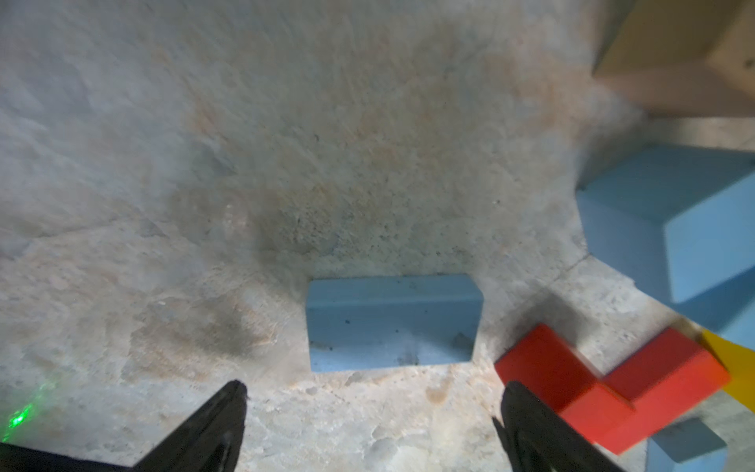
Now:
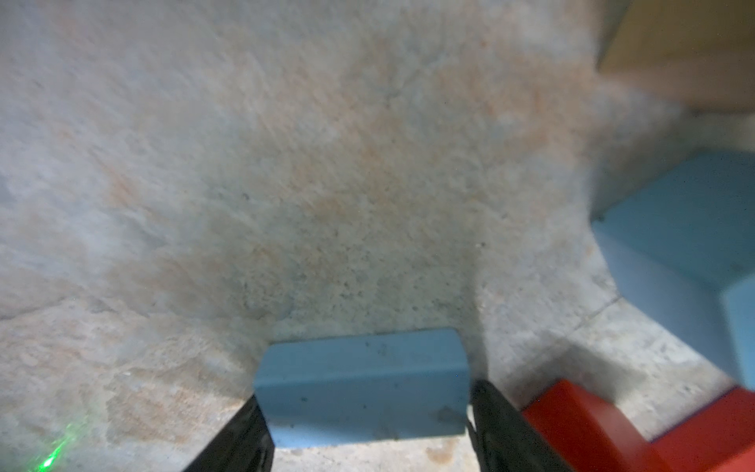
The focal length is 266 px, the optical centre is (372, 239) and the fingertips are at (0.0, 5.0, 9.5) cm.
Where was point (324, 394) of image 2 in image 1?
[364, 315]
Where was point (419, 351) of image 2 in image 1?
[442, 285]
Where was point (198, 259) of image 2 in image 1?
[261, 191]
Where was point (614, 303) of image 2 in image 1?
[584, 260]
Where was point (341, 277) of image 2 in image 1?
[383, 220]
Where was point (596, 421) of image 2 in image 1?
[567, 349]
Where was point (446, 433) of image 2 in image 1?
[456, 360]
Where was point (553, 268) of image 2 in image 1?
[546, 226]
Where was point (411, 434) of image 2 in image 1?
[428, 360]
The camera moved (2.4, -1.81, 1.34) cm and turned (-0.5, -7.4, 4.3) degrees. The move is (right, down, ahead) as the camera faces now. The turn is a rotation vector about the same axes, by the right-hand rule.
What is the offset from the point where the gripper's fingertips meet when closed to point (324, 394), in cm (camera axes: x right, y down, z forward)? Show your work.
In image 1: (364, 315)
Lens distortion: small
Without the rotation = (364, 315) rotated by (0.5, 7.4, -4.3) degrees = (404, 312)
Parallax in y = 312 - 394 = -82 px
Pixels from centre = 312 - 239 = 73 px
Depth = (focal length × move down - pixels from centre × move ahead) / parallax = (266 × (-1.81) - 73 × 1.34) / (-82) = (-481.46 - 97.82) / (-82) = -579.28 / (-82) = 7.1 cm
Right of the camera ≈ -1.3 cm
Down from the camera ≈ 3.9 cm
Offset = (right, down, depth) - fingertips = (-1.3, 3.9, 7.1) - (0.0, 5.0, 9.5) = (-1.3, -1.1, -2.4) cm
Would closing now pinch that exact spot? no
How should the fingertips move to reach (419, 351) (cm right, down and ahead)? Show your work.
In image 1: (442, 285)
Lens distortion: small
Without the rotation = (442, 285) rotated by (0.5, 7.4, -4.3) degrees = (483, 278)
Parallax in y = 278 - 351 = -73 px
Pixels from centre = 278 - 239 = 39 px
Depth = (focal length × move down - pixels from centre × move ahead) / parallax = (266 × (-1.81) - 39 × 1.34) / (-73) = (-481.46 - 52.26) / (-73) = -533.72 / (-73) = 7.3 cm
Right of the camera ≈ 1.3 cm
Down from the camera ≈ 2.9 cm
Offset = (right, down, depth) - fingertips = (1.3, 2.9, 7.3) - (0.0, 5.0, 9.5) = (1.3, -2.1, -2.2) cm
Would closing now pinch that exact spot? no
